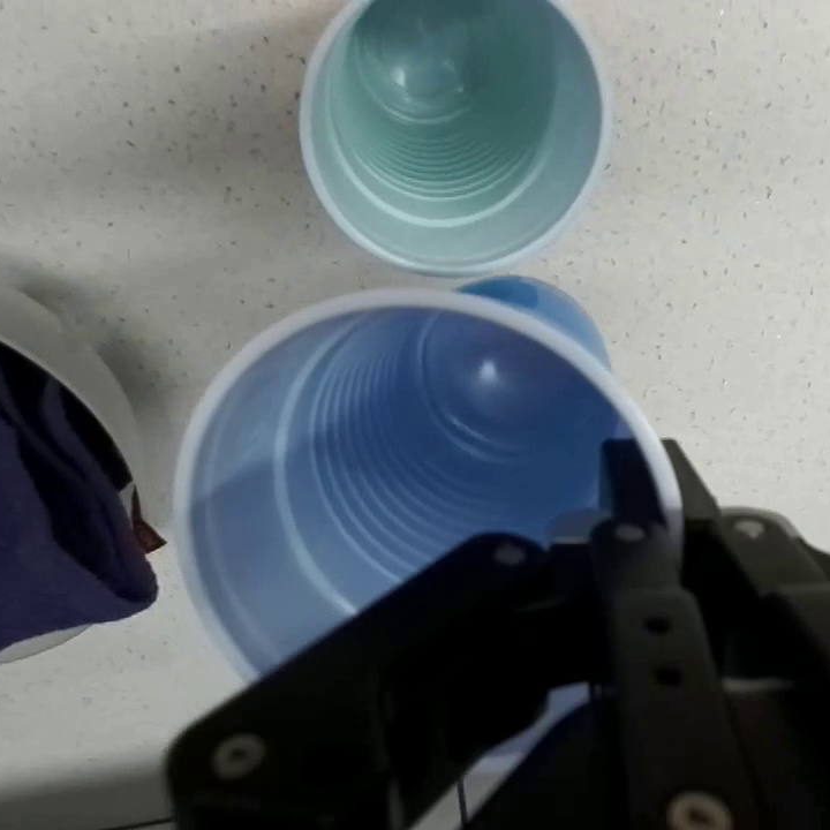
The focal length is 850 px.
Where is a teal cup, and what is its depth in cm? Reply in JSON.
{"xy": [453, 119], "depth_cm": 35.3}
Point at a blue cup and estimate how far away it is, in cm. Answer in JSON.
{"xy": [402, 424], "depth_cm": 23.7}
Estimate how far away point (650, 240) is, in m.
0.41
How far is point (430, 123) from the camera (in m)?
0.35
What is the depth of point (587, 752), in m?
0.09
